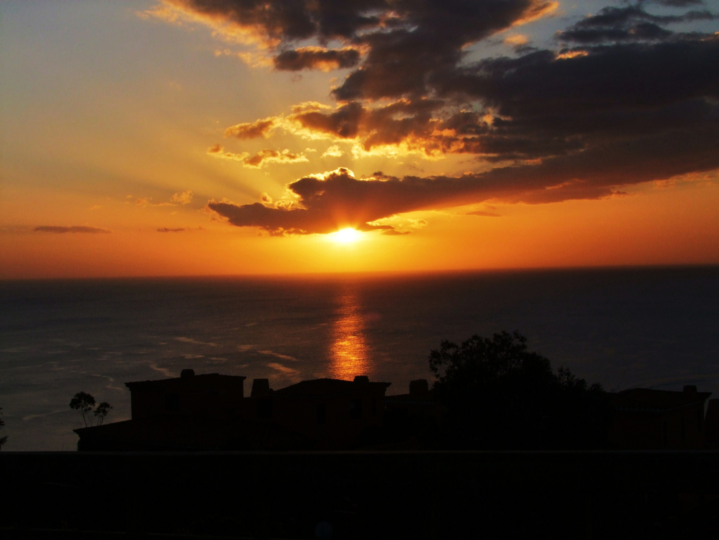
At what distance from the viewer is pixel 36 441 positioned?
5922 centimetres

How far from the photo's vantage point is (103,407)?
57531mm

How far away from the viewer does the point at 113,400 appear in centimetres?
7625

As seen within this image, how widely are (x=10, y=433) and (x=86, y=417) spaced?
8.75 metres

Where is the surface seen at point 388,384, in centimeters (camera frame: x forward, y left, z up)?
(3344, -159, -634)

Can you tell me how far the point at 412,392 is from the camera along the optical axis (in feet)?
117

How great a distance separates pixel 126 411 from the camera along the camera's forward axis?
232 ft

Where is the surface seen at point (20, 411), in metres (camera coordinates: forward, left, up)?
(72.12, 40.58, -16.96)

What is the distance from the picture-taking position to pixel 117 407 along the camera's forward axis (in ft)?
238

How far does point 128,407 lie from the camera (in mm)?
72625

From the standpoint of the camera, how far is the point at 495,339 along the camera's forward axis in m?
19.2

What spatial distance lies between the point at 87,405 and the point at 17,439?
962cm

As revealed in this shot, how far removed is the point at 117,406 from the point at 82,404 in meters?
20.3

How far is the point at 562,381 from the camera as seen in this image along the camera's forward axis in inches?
810

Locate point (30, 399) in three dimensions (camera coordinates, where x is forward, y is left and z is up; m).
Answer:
(78.31, 42.83, -16.79)

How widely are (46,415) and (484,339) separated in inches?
2607
